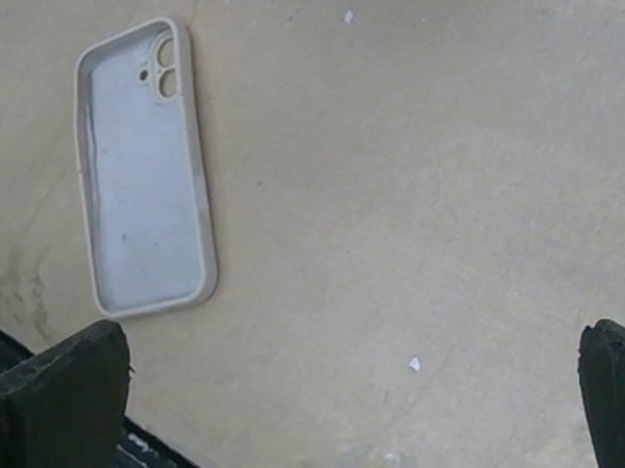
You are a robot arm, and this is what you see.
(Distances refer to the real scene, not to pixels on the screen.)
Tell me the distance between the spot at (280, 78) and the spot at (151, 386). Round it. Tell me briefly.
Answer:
roughly 7 in
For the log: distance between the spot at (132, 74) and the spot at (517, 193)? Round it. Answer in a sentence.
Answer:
It's about 9 in.
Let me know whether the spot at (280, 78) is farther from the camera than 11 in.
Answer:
Yep
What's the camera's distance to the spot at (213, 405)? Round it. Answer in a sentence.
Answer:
The depth is 15 in.
